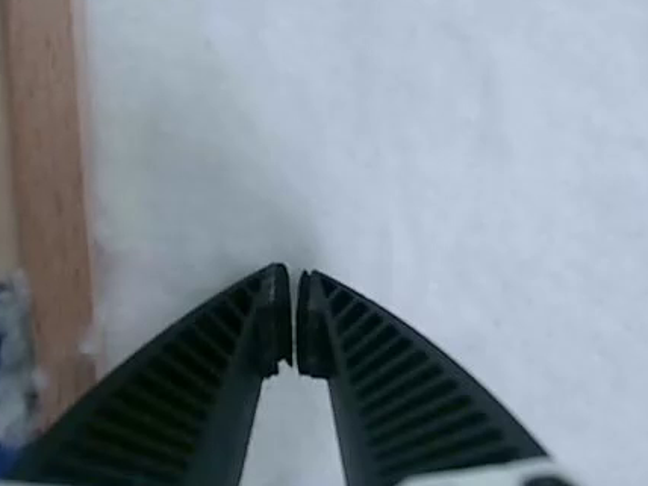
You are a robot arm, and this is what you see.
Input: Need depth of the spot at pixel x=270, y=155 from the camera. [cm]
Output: 11.9cm
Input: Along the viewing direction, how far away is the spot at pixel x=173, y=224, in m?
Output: 0.121m
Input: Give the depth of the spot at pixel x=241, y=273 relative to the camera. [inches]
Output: 5.0in
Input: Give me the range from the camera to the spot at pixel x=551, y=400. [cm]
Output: 14.3cm
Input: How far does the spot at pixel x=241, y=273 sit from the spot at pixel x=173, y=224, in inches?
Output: 0.6in
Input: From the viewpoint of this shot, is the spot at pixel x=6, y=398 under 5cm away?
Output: nope
